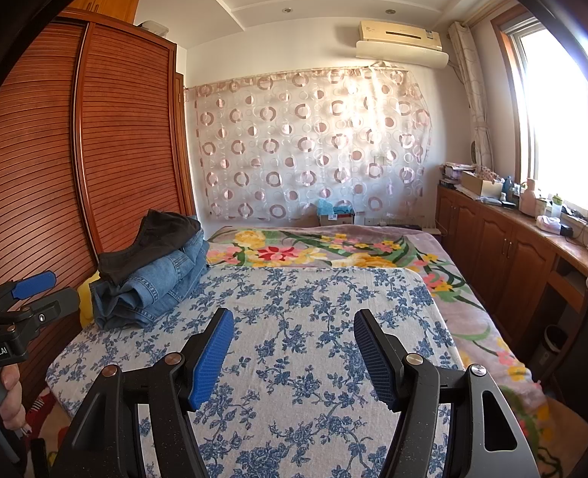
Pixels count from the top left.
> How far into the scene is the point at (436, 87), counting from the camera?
1.60 m
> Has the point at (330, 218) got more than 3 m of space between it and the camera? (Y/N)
N
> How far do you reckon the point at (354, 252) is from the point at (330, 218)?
0.84 m
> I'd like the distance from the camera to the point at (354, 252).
1.26 m
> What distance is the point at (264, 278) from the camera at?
0.51 m
